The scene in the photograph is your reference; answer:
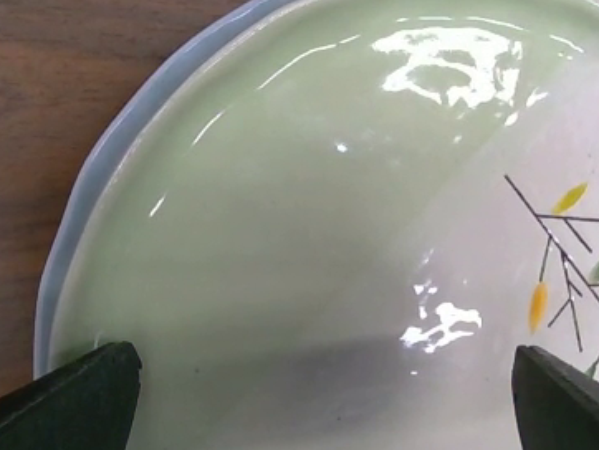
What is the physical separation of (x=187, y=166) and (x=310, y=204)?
3.1 cm

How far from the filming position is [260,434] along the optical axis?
0.164 metres

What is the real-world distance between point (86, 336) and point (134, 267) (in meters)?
0.018

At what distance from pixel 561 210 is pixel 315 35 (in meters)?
0.086

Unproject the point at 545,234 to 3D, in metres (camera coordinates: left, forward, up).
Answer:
(-0.070, 0.178, -0.003)

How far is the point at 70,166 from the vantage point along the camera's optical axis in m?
0.188

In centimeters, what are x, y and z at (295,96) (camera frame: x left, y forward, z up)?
(0.1, 15.3, 3.0)

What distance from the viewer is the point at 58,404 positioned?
0.111 m

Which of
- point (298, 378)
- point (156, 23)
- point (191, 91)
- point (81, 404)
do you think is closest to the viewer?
point (81, 404)

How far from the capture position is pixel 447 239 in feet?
0.558

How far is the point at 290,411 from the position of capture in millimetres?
166

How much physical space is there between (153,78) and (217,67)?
0.017 m

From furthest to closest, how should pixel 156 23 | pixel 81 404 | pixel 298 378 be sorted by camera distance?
pixel 156 23, pixel 298 378, pixel 81 404

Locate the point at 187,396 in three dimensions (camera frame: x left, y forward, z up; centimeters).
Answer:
(2.7, 15.7, -4.1)

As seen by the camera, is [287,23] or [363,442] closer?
[287,23]

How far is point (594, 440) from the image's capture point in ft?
0.304

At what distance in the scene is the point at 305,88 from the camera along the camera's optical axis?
153 millimetres

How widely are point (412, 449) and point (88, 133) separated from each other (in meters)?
0.128

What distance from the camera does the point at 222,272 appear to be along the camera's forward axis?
0.155 meters

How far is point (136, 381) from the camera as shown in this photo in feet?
0.493

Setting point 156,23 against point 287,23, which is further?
point 156,23

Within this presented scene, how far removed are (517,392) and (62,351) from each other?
0.331 ft

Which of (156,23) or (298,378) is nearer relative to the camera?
(298,378)
